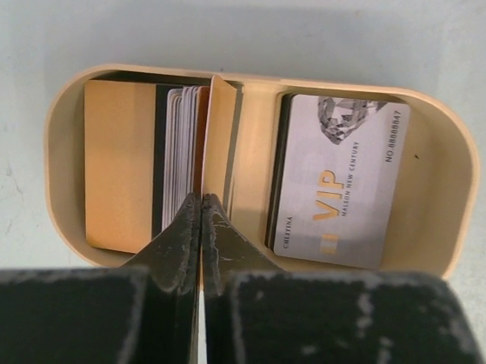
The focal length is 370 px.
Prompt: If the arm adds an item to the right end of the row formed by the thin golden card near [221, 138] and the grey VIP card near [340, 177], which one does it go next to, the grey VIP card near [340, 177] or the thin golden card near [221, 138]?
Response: the grey VIP card

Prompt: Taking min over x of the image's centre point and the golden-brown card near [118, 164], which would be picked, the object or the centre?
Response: the object

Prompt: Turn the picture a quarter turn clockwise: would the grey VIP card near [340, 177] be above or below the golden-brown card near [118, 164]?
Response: below

